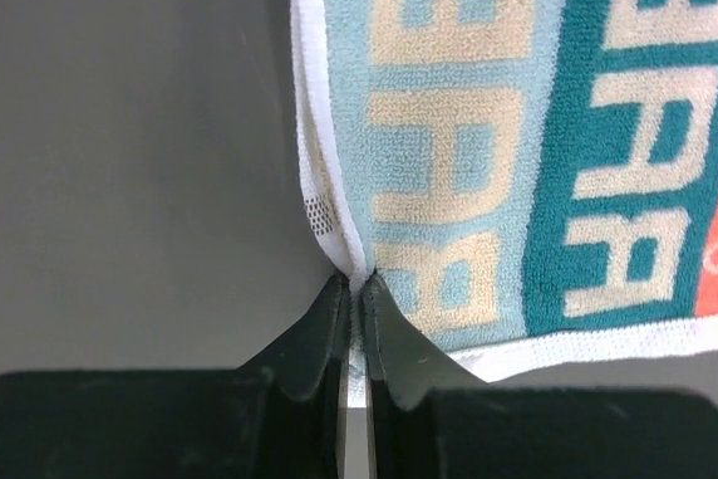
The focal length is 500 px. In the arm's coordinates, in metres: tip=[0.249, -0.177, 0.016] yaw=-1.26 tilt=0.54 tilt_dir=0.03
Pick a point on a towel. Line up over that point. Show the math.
Towel: at (524, 120)
Where the gripper would land: (350, 287)
Error right in the picture: about 0.047 m
Error up in the picture: about 0.049 m
Picture right, in the arm's axes = (cos(yaw), sin(yaw)) = (cos(-1.26), sin(-1.26)) = (0.306, -0.952)
Picture up, in the arm's axes = (-sin(yaw), cos(yaw)) = (0.952, 0.306)
Move = error right * picture right + error up * picture up = 0.047 * (0.306, -0.952) + 0.049 * (0.952, 0.306) = (0.061, -0.030) m
New position = tip + move = (0.249, -0.177) + (0.061, -0.030) = (0.310, -0.207) m
Length of the move = sqrt(0.061^2 + (-0.030)^2) = 0.068 m
Lined up before moving (within 0.02 m)? 0.068 >= 0.02, so no
